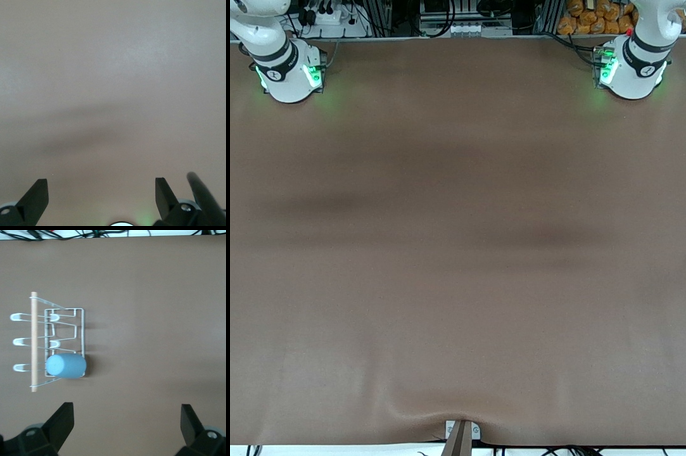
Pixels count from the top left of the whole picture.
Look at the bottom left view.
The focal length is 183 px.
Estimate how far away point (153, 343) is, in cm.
60.1
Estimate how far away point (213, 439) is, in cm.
10.1
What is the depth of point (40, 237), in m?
0.627
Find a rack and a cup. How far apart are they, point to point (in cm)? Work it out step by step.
Rack: pixel (83, 331), depth ≈ 61.6 cm
Cup: pixel (66, 365), depth ≈ 46.7 cm
Gap across the image ≈ 9.9 cm
Depth gap = 61.6 - 46.7 = 14.9 cm
Straight-line distance = sqrt(gap across the image^2 + depth gap^2) = sqrt(9.9^2 + 14.9^2) = 17.9 cm
